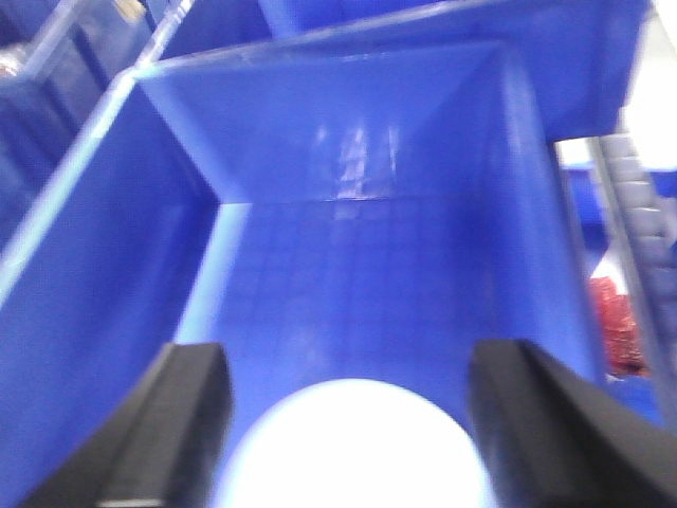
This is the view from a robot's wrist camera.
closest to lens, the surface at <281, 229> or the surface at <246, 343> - The surface at <246, 343>
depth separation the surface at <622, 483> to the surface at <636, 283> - 16.0 inches
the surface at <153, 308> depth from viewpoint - 20.2 inches
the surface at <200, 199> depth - 23.7 inches
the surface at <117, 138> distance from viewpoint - 18.9 inches
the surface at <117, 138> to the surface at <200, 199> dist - 5.4 inches
